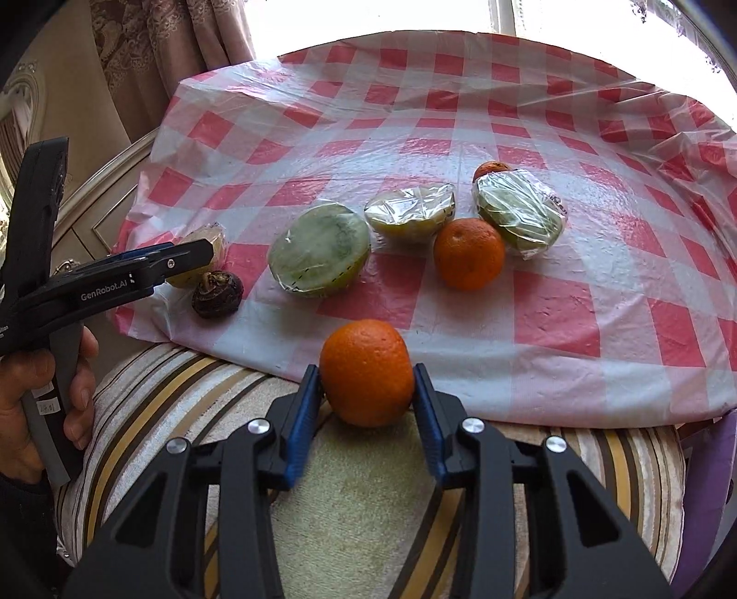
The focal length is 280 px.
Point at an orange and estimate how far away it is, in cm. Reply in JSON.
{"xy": [367, 372], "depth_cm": 9.8}
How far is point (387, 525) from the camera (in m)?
0.075
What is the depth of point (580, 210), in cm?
19.1
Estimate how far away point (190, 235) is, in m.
0.201
